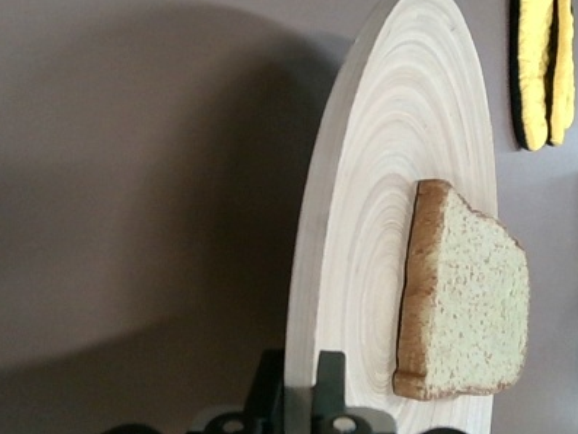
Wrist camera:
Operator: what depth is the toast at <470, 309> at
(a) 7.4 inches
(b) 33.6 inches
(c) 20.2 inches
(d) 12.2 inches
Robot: d
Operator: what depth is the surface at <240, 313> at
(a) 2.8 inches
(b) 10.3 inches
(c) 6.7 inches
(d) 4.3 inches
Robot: b
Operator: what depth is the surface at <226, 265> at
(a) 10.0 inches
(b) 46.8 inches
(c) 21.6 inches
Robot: a
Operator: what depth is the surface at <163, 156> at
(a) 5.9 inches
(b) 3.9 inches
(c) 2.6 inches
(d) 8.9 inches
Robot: d
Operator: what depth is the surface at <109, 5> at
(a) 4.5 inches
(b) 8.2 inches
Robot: b
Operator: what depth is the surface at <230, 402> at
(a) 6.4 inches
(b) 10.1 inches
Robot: b
